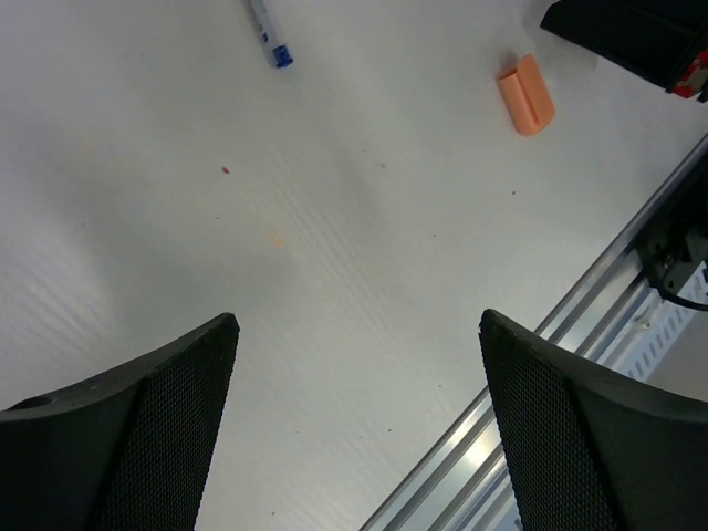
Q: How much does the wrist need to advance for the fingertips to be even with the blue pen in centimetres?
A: 12.4
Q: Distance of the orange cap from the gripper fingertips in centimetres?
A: 19.0
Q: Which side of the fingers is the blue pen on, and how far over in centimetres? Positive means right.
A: -3.9
